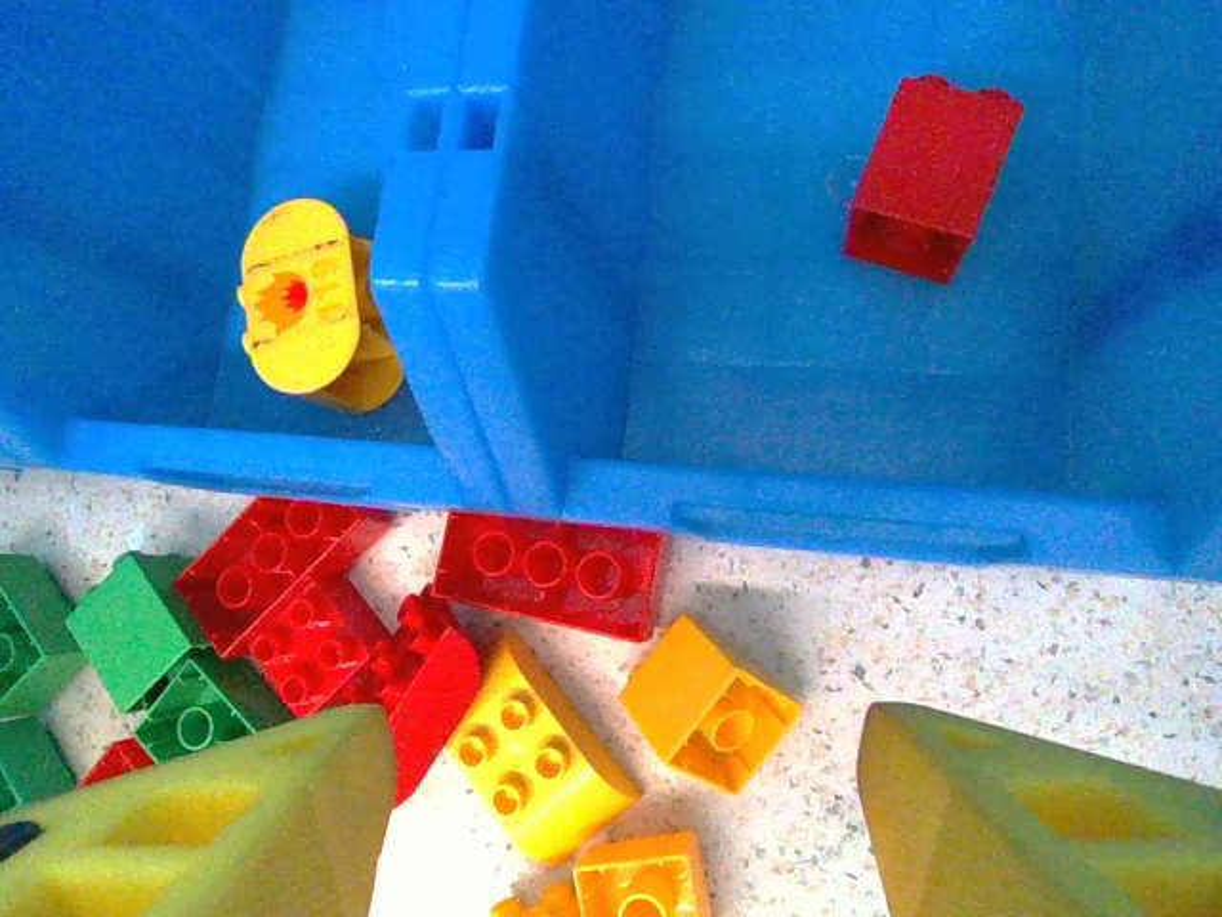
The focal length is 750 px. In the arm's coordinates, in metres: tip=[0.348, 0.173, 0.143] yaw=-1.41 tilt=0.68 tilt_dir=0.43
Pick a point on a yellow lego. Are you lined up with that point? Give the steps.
Yellow lego: pixel (707, 715)
Going straight down, the gripper lands at: (709, 677)
Gap right in the image ≈ -0.002 m
Gap up in the image ≈ -0.011 m
Image right, in the arm's axes = (cos(yaw), sin(yaw)) = (cos(-1.41), sin(-1.41)) = (0.160, -0.987)
Image up, in the arm's axes = (-sin(yaw), cos(yaw)) = (0.987, 0.160)
Move = gap right * image right + gap up * image up = -0.002 * (0.160, -0.987) + (-0.011) * (0.987, 0.160) = (-0.011, 0.000) m
Target = tip + move = (0.348, 0.173) + (-0.011, 0.000) = (0.337, 0.173) m
Distance to move = sqrt((-0.011)^2 + 0.000^2) = 0.011 m
Lined up (within 0.02 m)? 0.011 < 0.02, so yes
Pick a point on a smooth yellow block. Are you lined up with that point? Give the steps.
Smooth yellow block: pixel (527, 753)
Going straight down, the gripper lands at: (709, 677)
Gap right in the image ≈ -0.052 m
Gap up in the image ≈ -0.022 m
Image right, in the arm's axes = (cos(yaw), sin(yaw)) = (cos(-1.41), sin(-1.41)) = (0.160, -0.987)
Image up, in the arm's axes = (-sin(yaw), cos(yaw)) = (0.987, 0.160)
Move = gap right * image right + gap up * image up = -0.052 * (0.160, -0.987) + (-0.022) * (0.987, 0.160) = (-0.030, 0.048) m
Target = tip + move = (0.348, 0.173) + (-0.030, 0.048) = (0.318, 0.221) m
Distance to move = sqrt((-0.030)^2 + 0.048^2) = 0.057 m
Lined up (within 0.02 m)? 0.057 >= 0.02, so no
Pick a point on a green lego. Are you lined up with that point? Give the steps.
Green lego: pixel (41, 654)
Going straight down, the gripper lands at: (709, 677)
Gap right in the image ≈ -0.220 m
Gap up in the image ≈ 0.004 m
Image right, in the arm's axes = (cos(yaw), sin(yaw)) = (cos(-1.41), sin(-1.41)) = (0.160, -0.987)
Image up, in the arm's axes = (-sin(yaw), cos(yaw)) = (0.987, 0.160)
Move = gap right * image right + gap up * image up = -0.220 * (0.160, -0.987) + 0.004 * (0.987, 0.160) = (-0.031, 0.218) m
Target = tip + move = (0.348, 0.173) + (-0.031, 0.218) = (0.317, 0.391) m
Distance to move = sqrt((-0.031)^2 + 0.218^2) = 0.220 m
Lined up (within 0.02 m)? 0.220 >= 0.02, so no
